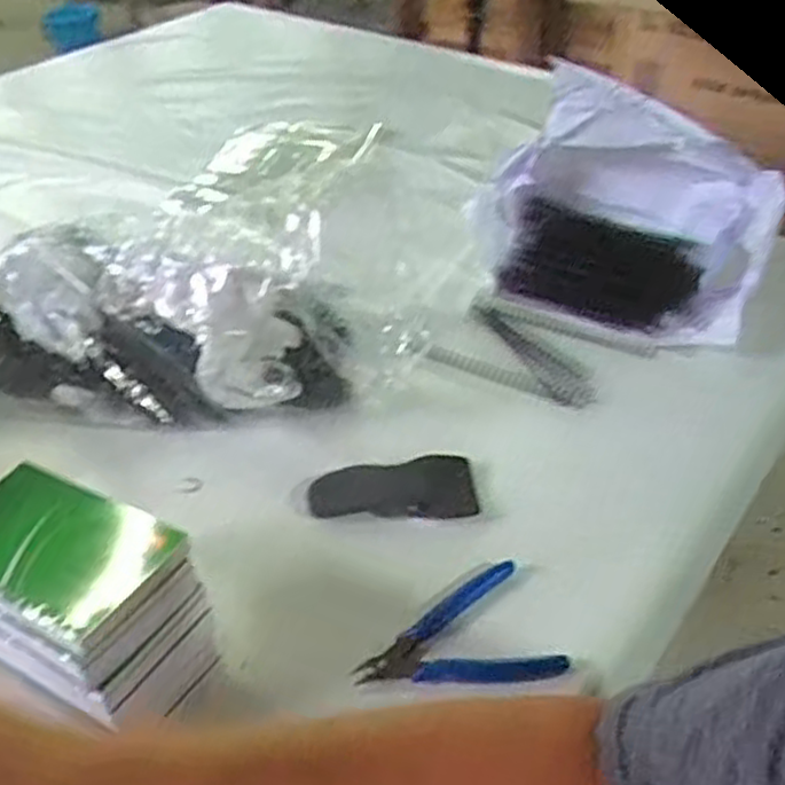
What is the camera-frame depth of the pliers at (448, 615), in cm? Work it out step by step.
Edges: (356, 666), (571, 666)
Physical size across the line of sight ≈ 13.4 cm
Apparent size = 571 - 356 = 215 px
Focal length ≈ 830 px
Distance = focal length * physical size / apparent size = 830 * 13.4 / 215 = 51.7 cm
